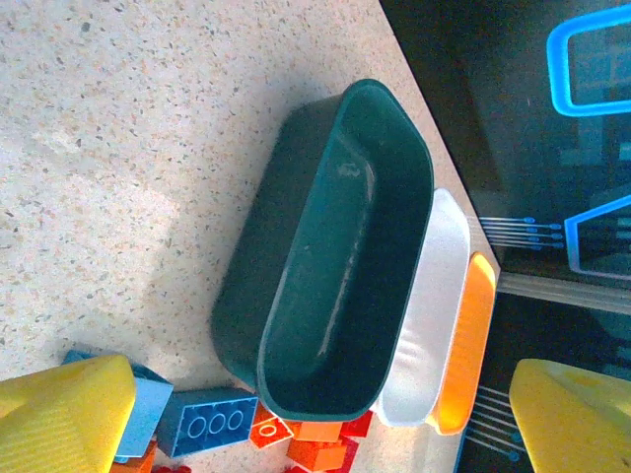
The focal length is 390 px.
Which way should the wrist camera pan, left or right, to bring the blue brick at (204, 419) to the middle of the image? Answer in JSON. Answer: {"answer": "left"}
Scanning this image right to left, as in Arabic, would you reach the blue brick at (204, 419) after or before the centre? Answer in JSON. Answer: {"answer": "after"}
